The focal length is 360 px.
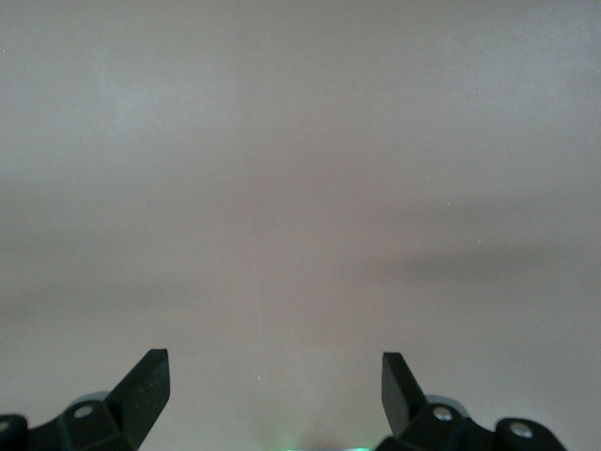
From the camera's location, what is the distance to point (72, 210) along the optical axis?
56.0cm

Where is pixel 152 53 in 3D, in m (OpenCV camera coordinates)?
(-0.211, -0.244, 0.506)

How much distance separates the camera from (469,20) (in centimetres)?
49.0

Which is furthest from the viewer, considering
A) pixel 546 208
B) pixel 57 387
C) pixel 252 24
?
pixel 57 387

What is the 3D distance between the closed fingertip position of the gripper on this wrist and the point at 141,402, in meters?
0.060

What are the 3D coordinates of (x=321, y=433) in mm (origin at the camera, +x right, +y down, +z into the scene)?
(33, 370, 646)

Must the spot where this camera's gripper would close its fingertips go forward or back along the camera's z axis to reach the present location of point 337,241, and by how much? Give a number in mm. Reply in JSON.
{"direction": "forward", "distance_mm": 401}

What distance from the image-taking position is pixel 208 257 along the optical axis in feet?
1.882

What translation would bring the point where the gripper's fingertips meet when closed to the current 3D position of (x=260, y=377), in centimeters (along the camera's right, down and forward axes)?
(-6.2, 19.8, 45.8)

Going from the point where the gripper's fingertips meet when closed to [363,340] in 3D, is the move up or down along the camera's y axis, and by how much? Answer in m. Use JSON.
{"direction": "down", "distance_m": 0.129}

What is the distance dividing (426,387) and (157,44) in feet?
2.244

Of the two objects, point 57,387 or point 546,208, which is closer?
point 546,208

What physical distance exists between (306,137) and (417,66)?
0.183 meters

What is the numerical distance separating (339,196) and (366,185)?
1.72 inches

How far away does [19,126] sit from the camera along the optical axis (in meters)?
0.532

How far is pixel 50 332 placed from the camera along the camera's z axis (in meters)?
0.608

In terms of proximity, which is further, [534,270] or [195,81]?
[534,270]

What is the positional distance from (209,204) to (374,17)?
1.155 feet

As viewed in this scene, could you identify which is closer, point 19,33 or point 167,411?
point 19,33

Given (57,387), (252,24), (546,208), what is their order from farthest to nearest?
(57,387), (546,208), (252,24)

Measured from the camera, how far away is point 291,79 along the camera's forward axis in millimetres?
511

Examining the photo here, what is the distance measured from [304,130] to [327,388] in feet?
1.417

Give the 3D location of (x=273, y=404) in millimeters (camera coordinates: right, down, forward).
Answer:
(-51, 311, 634)

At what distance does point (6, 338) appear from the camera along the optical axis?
24.09 inches

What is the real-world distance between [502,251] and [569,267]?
111 millimetres

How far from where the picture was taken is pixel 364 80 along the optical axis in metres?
0.510

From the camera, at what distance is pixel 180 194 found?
55.1 centimetres
